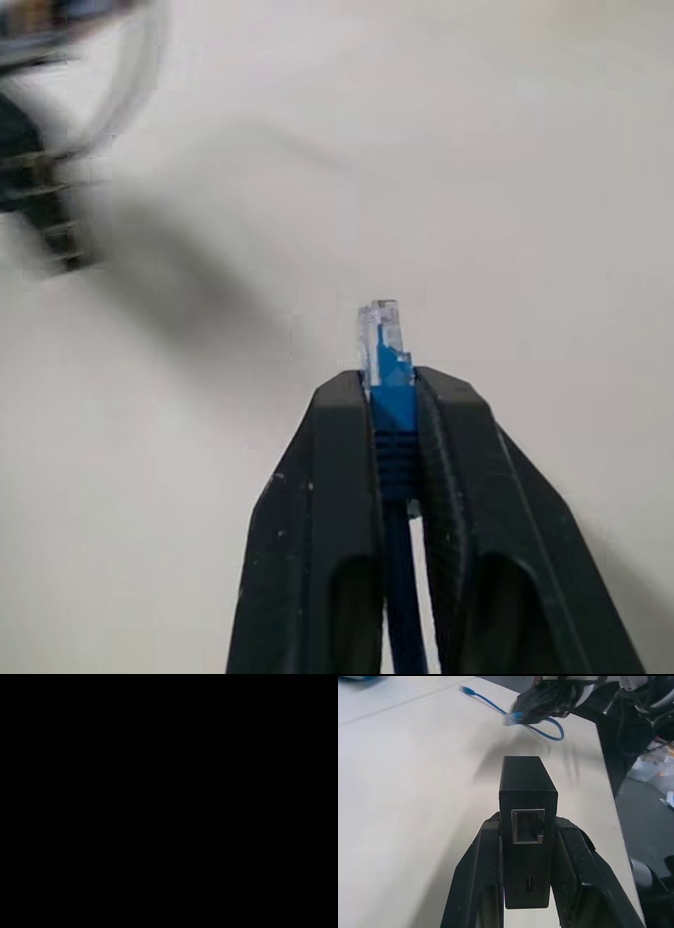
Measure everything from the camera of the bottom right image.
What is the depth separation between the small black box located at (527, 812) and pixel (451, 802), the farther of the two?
13.1 cm
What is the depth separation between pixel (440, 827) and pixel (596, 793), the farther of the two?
12.5 cm
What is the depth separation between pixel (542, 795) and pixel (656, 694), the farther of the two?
21.1 cm
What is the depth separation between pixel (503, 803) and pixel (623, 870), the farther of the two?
13.6 cm
